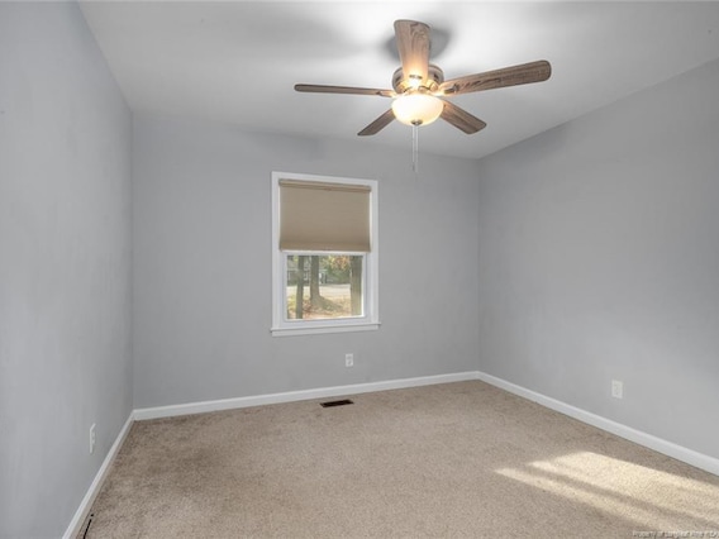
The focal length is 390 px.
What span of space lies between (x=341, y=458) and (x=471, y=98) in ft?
8.98

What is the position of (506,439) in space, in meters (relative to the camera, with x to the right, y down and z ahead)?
(1.09, 1.26, 2.89)

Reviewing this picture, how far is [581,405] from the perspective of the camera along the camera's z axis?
3230 mm

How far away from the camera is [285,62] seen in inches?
96.5

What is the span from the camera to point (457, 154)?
432 cm

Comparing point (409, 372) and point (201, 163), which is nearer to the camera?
point (201, 163)

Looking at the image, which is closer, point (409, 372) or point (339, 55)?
point (339, 55)

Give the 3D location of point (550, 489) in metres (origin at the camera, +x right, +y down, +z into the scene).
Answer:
(1.09, 1.26, 2.23)

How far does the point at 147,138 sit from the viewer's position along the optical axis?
331 centimetres

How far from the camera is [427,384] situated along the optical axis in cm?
422

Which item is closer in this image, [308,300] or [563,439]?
[563,439]

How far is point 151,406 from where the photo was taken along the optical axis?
3.31 meters

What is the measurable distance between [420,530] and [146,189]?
3.18 metres

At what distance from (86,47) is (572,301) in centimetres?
378

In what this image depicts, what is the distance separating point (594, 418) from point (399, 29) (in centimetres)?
313

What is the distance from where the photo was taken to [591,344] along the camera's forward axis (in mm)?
3167

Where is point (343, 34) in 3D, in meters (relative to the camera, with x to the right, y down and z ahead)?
(-0.09, -1.30, 2.16)

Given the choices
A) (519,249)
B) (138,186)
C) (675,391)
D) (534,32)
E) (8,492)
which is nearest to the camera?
(8,492)

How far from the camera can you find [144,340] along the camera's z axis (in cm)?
331

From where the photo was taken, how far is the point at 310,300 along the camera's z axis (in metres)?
3.92

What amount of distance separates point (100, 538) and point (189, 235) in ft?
7.33

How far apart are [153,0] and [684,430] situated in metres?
3.97

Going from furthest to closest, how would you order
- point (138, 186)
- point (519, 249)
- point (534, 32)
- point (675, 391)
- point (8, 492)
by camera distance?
1. point (519, 249)
2. point (138, 186)
3. point (675, 391)
4. point (534, 32)
5. point (8, 492)
